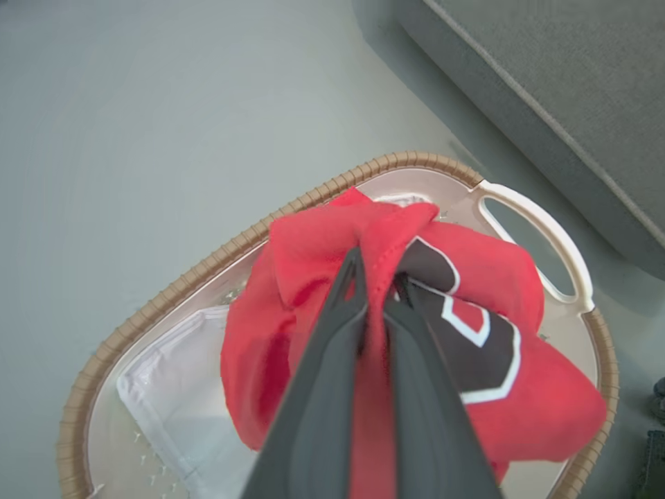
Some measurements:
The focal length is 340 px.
Farther one, the seat at (611, 104) or the basket at (147, 312)?
Answer:
the seat
What's the z-distance of the spot at pixel (656, 387) from the camera?
Answer:
~33.9 cm
what's the real distance the basket at (147, 312) to the seat at (611, 104)
Answer:
~36.2 cm
Next: the spot at pixel (609, 278) or the spot at pixel (656, 195), which is closer to the camera?
Answer:
the spot at pixel (656, 195)
Q: distance between the spot at pixel (385, 143) and the spot at pixel (518, 138)?
Answer:
~15.1 cm
Next: the spot at pixel (75, 57) or the spot at pixel (570, 154), which is closer to the camera?
Answer:
the spot at pixel (570, 154)
What's the distance between the spot at pixel (656, 387) and the spot at pixel (570, 154)?
Answer:
~28.2 cm
